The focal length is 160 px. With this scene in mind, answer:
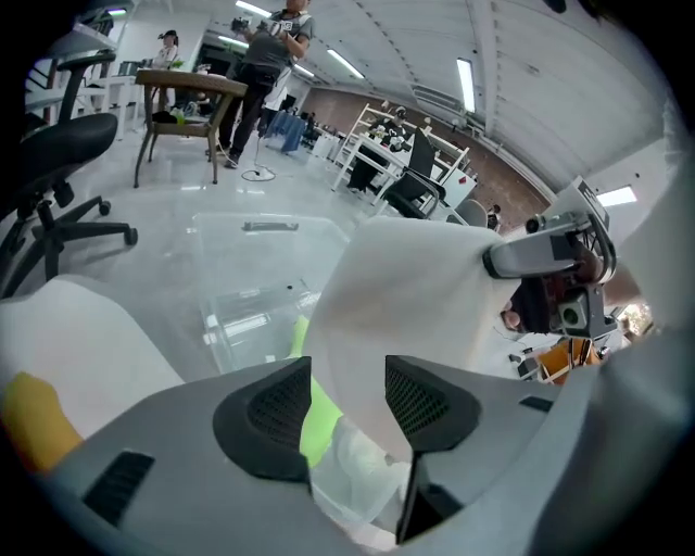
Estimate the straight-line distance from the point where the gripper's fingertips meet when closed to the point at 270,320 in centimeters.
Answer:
50.8

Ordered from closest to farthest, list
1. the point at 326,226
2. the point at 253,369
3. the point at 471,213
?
the point at 253,369 → the point at 326,226 → the point at 471,213

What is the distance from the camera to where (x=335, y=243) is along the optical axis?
579 millimetres

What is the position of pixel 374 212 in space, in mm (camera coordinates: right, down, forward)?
(328, -982, 2386)

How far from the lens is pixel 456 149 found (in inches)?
104.53

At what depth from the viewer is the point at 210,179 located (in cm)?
87.6

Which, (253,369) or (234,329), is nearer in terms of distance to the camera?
(253,369)

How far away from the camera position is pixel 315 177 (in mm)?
2201

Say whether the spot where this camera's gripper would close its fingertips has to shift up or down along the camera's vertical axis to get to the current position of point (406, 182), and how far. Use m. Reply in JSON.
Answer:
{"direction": "up", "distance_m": 0.774}

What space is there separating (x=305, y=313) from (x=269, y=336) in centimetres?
16.5

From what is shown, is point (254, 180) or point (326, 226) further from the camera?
point (254, 180)

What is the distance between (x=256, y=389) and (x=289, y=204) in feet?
4.543

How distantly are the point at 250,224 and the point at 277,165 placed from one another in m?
2.027

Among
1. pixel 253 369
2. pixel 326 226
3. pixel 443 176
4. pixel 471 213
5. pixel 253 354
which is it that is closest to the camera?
pixel 253 369

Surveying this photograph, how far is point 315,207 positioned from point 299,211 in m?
0.244

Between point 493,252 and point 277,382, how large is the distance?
15.0cm

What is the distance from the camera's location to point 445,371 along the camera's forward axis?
63 millimetres

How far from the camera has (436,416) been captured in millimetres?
50

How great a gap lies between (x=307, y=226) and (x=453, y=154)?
4.330 m

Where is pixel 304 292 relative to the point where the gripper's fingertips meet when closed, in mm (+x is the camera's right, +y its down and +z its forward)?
(-209, 13, 564)

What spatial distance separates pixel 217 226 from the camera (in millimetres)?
326

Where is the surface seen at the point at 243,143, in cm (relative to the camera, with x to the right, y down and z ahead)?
(-99.7, -122.5, 109.9)

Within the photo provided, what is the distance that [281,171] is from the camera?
1708 millimetres

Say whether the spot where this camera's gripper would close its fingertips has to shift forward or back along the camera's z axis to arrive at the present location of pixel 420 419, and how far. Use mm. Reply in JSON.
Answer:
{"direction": "back", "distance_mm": 52}

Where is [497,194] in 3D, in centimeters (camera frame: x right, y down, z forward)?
(336.6, -190.4, 283.3)

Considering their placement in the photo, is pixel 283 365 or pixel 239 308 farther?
pixel 239 308

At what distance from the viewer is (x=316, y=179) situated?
212.2 centimetres
